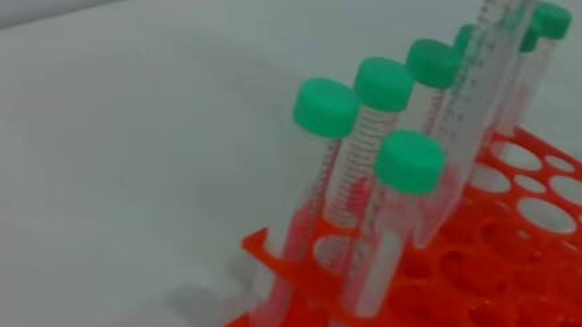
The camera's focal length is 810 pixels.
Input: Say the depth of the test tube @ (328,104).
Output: 10.1 in
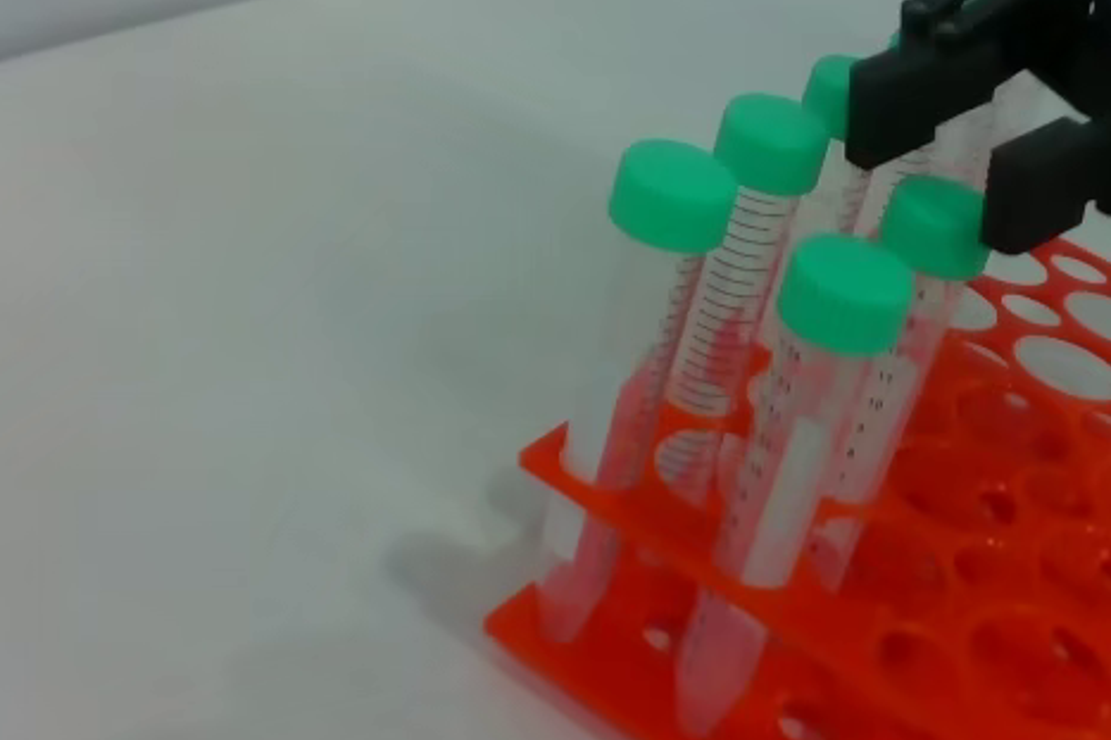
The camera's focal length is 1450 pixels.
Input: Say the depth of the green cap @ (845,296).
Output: 9.1 in
